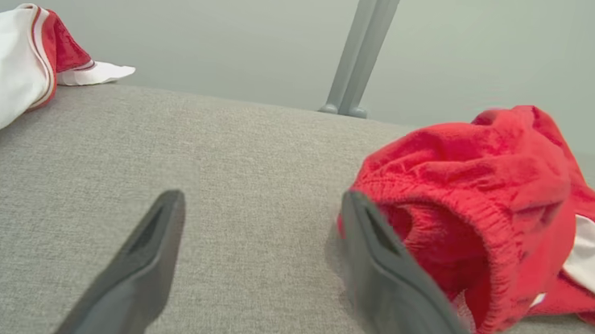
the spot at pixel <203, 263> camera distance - 0.221 m
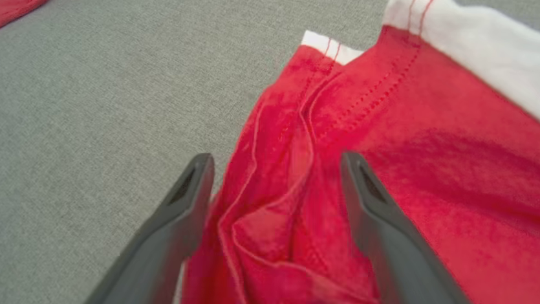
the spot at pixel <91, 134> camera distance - 0.212 m
